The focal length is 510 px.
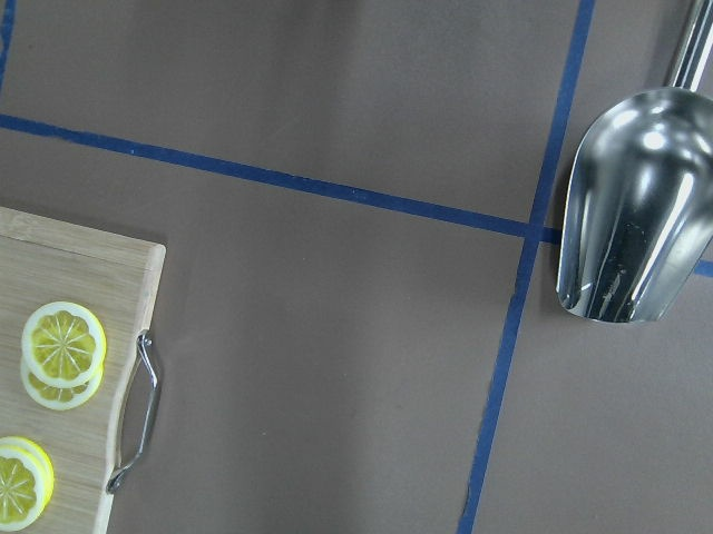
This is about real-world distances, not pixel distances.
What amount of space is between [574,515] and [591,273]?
6.59 inches

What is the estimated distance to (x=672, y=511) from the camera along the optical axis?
1.134 ft

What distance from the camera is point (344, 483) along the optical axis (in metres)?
0.362

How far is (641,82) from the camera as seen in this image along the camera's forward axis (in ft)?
1.117

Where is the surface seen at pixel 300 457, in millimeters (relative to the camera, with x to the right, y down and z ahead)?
(-41, 136, 364)

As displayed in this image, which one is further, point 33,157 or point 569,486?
point 33,157

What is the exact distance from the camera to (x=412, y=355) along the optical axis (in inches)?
14.03

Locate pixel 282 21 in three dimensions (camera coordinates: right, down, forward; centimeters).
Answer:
(-5.2, -17.0, 35.8)

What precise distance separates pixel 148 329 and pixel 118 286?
0.037 meters

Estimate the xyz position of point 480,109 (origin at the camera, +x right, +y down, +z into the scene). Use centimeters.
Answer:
(8.3, -10.6, 34.9)

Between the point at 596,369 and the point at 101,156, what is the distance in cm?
37.6

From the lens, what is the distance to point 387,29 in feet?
1.157

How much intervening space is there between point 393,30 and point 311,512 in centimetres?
34.1

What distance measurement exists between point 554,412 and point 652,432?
6.6 centimetres

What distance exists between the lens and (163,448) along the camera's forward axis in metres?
0.370

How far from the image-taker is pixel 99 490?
1.176 ft

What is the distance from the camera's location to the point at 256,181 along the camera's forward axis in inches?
14.24

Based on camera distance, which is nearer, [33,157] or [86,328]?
[86,328]

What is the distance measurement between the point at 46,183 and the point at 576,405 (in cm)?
40.6

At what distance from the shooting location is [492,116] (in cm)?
34.8
